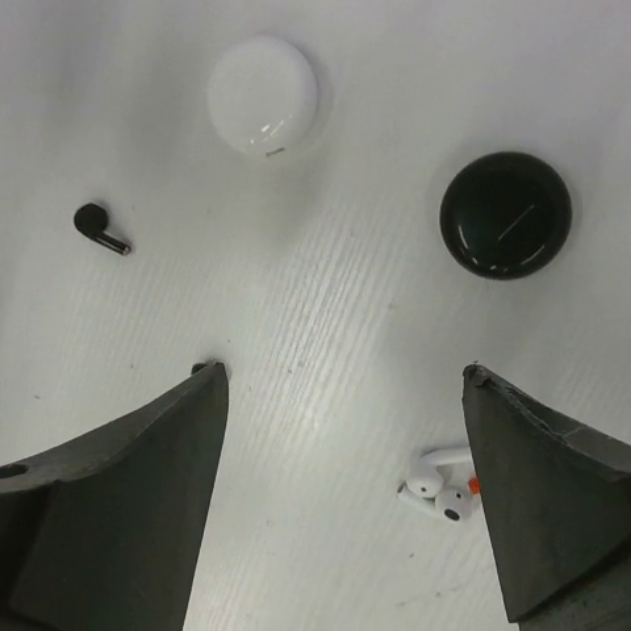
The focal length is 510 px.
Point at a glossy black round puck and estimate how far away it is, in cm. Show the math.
Pixel: (506, 216)
Opposite edges: (441, 216), (571, 216)
Size in the image = 571 − 441 = 130 px
Physical size ≈ 4.7 cm
Depth = focal length × physical size ÷ size in the image = 510 × 4.7 ÷ 130 = 18.4 cm
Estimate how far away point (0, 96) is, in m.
0.272
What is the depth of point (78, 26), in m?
0.255
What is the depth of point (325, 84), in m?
0.224
